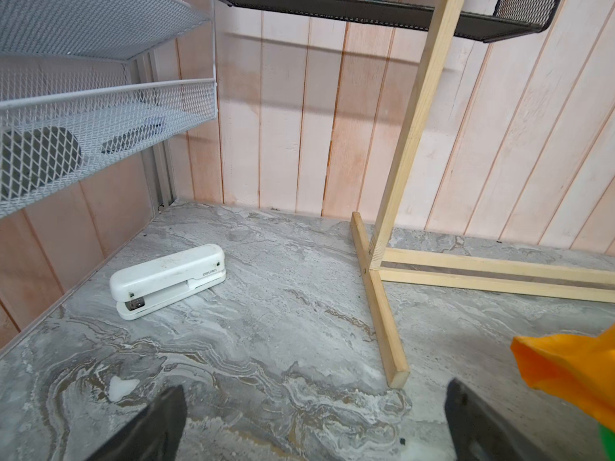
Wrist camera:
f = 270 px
Question: gripper aperture needed for the white stapler? Tell me briefly.
Answer: Roughly 1.7 inches.

Question: What depth would a depth sensor at the camera report for the white stapler? Tell me briefly.
Answer: Approximately 9.9 inches.

